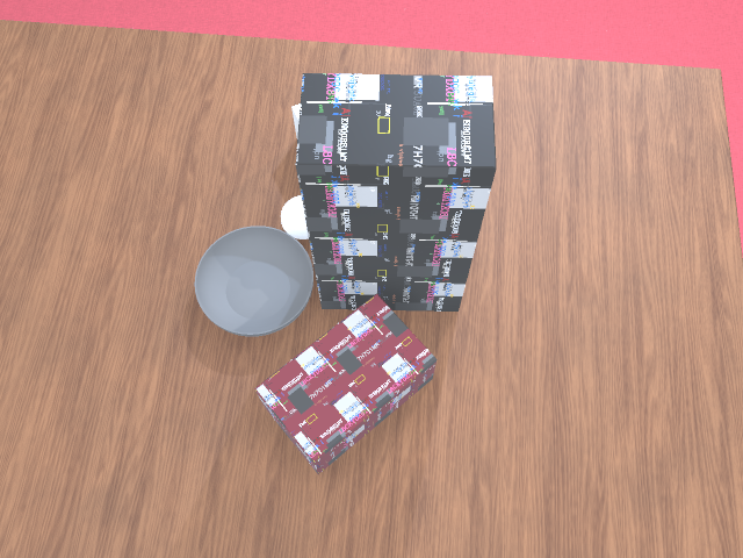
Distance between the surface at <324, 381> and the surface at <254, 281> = 5.9 in
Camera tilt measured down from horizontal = 66°
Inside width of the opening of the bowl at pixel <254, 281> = 4.3 in
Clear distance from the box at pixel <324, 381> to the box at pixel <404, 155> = 0.3 in
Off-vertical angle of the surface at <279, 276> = 89°
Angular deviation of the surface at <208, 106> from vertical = 90°
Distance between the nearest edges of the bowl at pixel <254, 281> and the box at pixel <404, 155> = 0.3 in
